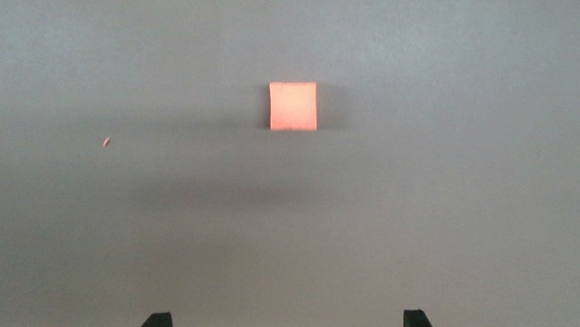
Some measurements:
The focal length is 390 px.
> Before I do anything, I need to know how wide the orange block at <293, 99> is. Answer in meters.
0.061
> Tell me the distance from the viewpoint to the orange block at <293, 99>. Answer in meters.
0.527
